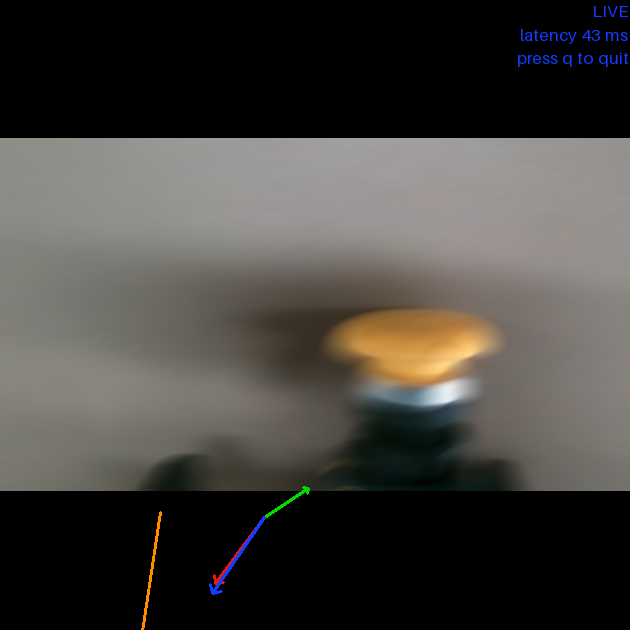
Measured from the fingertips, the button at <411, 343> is 5.0 cm away.
